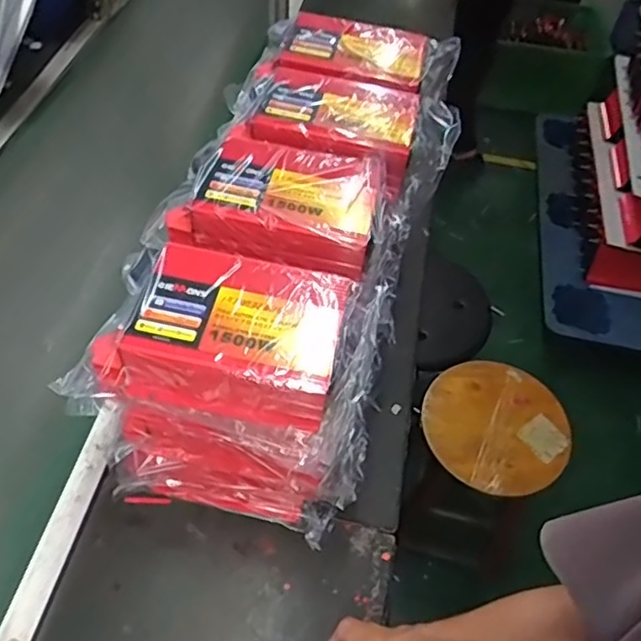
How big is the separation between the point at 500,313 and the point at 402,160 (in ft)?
4.238

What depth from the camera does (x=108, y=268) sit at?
112.2cm

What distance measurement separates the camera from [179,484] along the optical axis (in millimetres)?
807

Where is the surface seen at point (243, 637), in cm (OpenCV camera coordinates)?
(-9.2, 37.8, 73.3)

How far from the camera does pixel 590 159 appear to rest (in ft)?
6.868

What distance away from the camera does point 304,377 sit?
582 mm

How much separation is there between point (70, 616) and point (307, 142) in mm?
635

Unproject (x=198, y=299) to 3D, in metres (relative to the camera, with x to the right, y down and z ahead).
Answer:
(-0.124, -0.022, 0.624)

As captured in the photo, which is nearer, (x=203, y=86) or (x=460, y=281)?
(x=460, y=281)

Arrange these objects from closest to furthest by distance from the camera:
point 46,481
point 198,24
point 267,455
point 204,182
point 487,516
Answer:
point 267,455 < point 204,182 < point 46,481 < point 487,516 < point 198,24

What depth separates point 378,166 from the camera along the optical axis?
2.455 ft

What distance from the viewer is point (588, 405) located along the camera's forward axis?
5.925 feet

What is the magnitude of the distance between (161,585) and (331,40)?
2.572ft

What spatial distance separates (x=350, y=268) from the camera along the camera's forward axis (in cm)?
71.9

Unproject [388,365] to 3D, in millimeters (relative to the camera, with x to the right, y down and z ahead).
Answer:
(107, 71, 972)

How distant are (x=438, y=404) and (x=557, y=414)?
0.251m

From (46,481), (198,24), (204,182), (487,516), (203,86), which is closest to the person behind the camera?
(204,182)

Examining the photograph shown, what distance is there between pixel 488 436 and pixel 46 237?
90.0 cm

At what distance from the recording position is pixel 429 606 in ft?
5.159

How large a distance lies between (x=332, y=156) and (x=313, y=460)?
0.382 m

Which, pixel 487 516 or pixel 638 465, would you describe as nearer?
pixel 487 516

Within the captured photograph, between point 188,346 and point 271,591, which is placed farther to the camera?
point 271,591

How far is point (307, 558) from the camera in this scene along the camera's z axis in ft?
2.585
